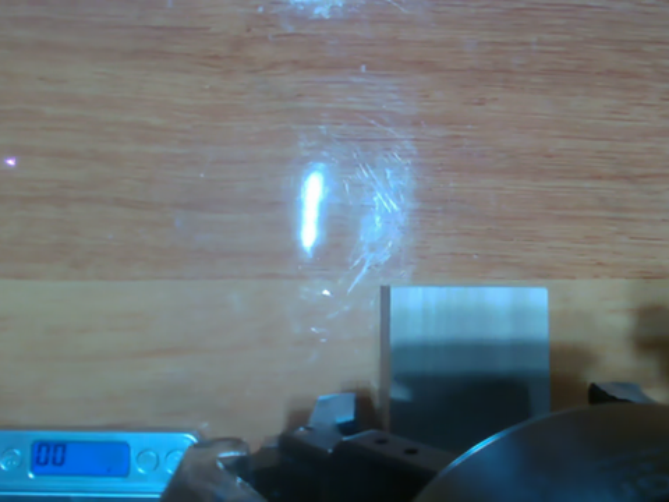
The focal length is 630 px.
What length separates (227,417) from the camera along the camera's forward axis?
0.290 metres

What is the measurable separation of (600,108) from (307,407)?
193 millimetres

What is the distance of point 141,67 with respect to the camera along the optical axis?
0.984 ft

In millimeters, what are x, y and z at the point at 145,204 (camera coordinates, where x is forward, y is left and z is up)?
(297, 87, 22)

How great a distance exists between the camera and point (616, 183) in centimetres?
28.7

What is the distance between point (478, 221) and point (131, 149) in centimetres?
16.5

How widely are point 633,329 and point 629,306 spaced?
0.036 feet

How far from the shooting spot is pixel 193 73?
0.299 metres

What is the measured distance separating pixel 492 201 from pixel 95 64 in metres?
0.196

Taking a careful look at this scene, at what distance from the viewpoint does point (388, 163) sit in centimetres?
29.2

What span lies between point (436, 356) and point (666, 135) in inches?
6.22

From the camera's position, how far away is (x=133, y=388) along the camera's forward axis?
29.3 centimetres

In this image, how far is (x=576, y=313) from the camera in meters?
0.285

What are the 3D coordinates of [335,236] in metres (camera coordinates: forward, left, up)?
(0.292, 0.000, 0.007)

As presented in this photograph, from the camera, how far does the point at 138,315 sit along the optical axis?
0.295m

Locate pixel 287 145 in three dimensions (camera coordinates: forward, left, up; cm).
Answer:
(29.5, 2.2, 4.9)

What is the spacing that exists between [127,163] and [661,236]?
249 mm

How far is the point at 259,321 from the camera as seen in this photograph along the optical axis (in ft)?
0.957
